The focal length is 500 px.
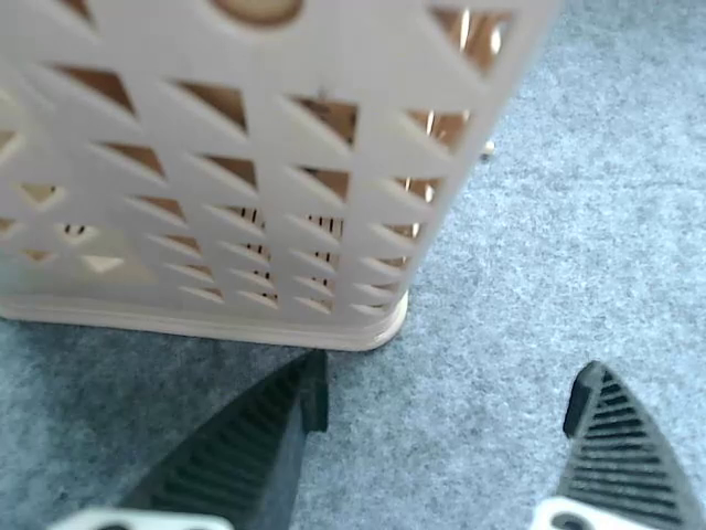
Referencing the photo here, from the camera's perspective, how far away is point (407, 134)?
0.076m

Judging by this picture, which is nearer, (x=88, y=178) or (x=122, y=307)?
(x=88, y=178)

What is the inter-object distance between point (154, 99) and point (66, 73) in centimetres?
1.2

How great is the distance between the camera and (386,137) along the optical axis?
0.253 feet

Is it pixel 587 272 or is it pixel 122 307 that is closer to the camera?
pixel 122 307

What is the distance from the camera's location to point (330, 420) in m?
0.164

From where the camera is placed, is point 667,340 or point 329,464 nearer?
point 329,464

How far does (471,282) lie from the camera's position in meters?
0.190

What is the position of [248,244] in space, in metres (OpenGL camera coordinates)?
(-0.027, 0.005, -0.116)

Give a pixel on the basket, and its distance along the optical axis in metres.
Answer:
(222, 166), 0.092 metres

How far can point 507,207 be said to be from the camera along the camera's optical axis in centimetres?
20.5

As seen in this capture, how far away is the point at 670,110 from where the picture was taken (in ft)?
0.777

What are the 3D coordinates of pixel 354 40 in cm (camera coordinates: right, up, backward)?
(-0.1, 2.8, -6.2)

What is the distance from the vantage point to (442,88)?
68mm

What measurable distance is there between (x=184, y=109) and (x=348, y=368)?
0.115 meters

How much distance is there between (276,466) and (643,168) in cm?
20.8

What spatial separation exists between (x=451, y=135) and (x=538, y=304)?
0.128 metres

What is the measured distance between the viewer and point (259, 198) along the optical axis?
96 mm
